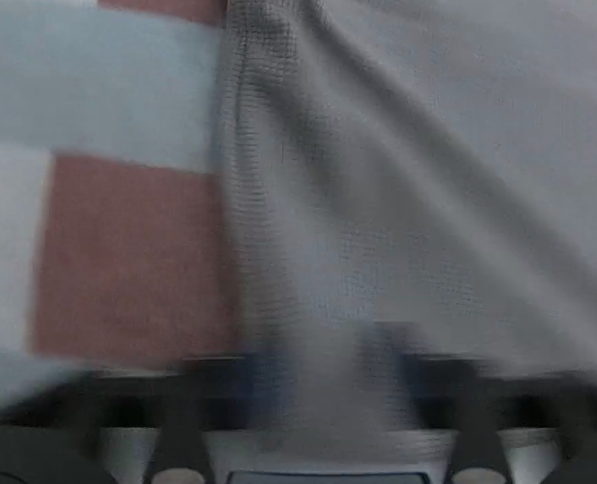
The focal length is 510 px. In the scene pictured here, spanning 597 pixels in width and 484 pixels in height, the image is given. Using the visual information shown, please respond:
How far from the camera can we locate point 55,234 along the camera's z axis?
0.504ft

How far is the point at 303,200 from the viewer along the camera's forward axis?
0.584 feet

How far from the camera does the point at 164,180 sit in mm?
172

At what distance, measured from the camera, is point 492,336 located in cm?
19.4

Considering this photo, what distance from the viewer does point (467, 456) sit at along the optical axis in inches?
2.72

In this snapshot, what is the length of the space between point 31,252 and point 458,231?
0.16 m

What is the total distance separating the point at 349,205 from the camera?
18.3cm

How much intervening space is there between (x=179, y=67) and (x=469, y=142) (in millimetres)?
127

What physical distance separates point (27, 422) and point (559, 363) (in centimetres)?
20.8

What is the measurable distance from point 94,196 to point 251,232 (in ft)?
0.18

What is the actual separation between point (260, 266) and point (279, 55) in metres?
0.08

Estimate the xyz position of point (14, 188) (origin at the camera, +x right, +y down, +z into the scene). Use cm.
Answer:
(-9.6, -1.8, 15.1)

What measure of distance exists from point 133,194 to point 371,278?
3.48 inches

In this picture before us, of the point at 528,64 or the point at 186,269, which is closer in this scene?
the point at 186,269

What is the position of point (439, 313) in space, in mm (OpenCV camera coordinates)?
(54, 28, 188)

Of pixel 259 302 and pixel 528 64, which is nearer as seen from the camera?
pixel 259 302

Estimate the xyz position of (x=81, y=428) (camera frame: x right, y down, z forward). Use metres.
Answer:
(-0.037, 0.031, 0.076)

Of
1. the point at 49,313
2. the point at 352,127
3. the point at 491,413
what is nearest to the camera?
the point at 491,413

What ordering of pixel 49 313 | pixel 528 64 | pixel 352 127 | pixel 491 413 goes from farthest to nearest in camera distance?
pixel 528 64 → pixel 352 127 → pixel 49 313 → pixel 491 413

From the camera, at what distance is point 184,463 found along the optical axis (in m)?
0.07

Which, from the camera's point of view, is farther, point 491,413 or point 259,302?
point 259,302

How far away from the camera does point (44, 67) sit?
16.2cm

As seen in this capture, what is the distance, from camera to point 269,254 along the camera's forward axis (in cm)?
16.9
